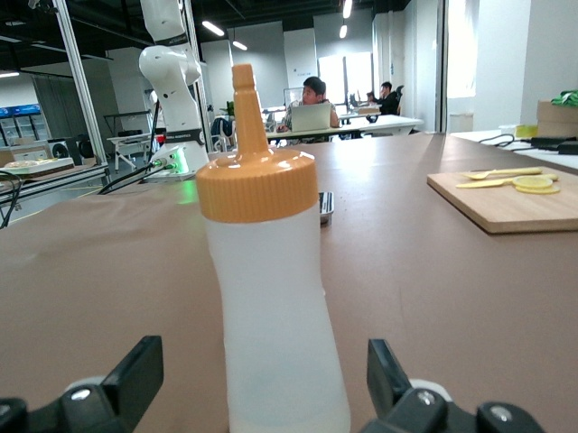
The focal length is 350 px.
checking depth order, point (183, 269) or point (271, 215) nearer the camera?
point (271, 215)
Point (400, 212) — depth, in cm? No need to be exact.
58
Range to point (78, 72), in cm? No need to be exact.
179
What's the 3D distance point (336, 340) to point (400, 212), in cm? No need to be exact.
35
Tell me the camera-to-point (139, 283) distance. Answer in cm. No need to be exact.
41
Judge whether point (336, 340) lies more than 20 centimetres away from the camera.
yep
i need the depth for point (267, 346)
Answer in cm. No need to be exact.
15
